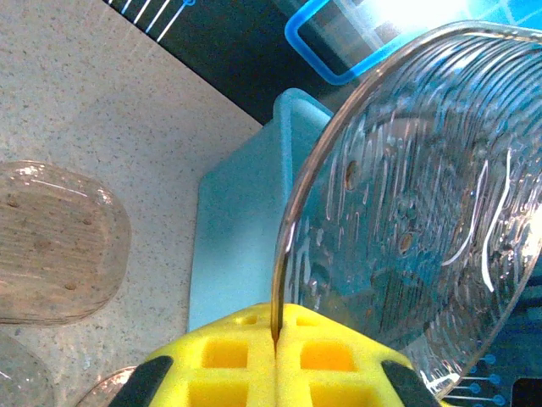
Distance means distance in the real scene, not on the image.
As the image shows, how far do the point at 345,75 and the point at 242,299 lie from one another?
367 mm

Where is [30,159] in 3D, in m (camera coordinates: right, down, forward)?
(-0.234, -0.042, 0.316)

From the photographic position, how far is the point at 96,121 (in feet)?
1.237

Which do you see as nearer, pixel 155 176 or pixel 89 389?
pixel 89 389

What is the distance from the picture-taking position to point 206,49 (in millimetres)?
488

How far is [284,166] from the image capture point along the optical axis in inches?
11.71

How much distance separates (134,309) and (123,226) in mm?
89

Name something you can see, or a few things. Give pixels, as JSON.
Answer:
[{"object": "held plate", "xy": [406, 212]}]

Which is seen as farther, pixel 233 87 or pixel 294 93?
pixel 233 87

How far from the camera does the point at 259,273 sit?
0.307m

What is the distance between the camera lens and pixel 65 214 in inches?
12.74

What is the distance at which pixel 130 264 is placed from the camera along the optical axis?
35.3 cm

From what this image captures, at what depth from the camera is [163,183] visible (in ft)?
1.354

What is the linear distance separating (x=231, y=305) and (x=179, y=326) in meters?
0.082

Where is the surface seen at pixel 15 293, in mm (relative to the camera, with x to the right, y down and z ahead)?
(-217, 77, 277)

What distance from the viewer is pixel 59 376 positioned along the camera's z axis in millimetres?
280

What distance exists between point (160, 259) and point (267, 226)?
0.483 ft

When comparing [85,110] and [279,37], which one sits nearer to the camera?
[85,110]
